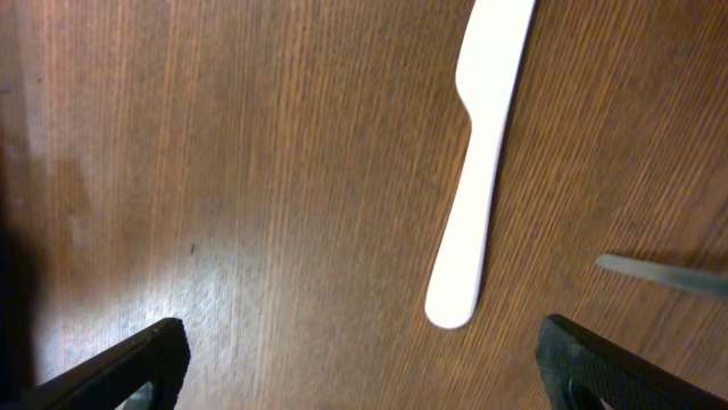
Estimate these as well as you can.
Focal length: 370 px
axial distance tip to the pale plastic knife at [496, 30]: 8 cm
required lateral move for the pale plastic knife at [496, 30]: right
the pale plastic knife at [496, 30] above/below tool axis (wrist cam): 7 cm up
